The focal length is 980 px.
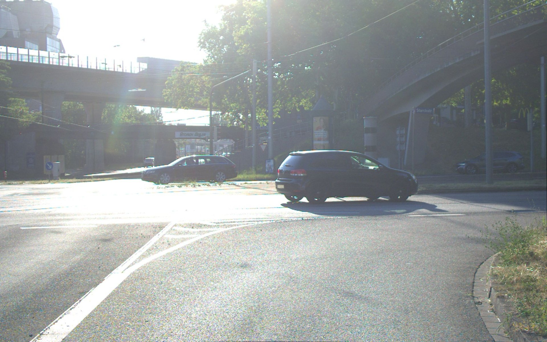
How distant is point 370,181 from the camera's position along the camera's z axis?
27.1 metres

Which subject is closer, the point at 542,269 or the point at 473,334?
the point at 473,334

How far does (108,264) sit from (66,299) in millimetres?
3288

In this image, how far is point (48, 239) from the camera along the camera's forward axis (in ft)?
55.5

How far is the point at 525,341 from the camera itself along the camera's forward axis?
776 centimetres

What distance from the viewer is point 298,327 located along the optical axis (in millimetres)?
8494

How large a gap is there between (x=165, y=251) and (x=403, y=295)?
5.24 meters

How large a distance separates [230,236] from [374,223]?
13.0 feet

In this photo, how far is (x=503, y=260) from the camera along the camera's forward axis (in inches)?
506

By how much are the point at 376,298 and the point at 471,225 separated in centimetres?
1009

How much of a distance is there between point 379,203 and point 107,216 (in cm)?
835

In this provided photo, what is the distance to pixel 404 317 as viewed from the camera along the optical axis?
30.0 ft

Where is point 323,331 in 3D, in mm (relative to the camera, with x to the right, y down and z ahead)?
(443, 1403, 8400)

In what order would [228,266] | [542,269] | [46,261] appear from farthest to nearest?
[46,261], [228,266], [542,269]

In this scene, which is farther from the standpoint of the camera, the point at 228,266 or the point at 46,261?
the point at 46,261

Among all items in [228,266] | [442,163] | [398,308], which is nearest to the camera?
[398,308]

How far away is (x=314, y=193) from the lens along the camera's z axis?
26478mm

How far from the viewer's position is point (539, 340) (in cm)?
746

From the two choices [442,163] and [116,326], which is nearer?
[116,326]

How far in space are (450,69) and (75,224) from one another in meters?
41.4

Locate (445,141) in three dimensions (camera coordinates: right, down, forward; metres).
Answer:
(13.52, -2.00, 75.81)

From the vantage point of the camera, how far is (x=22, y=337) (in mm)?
8060

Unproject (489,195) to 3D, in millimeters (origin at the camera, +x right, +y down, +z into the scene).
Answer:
(6860, 873, 30802)
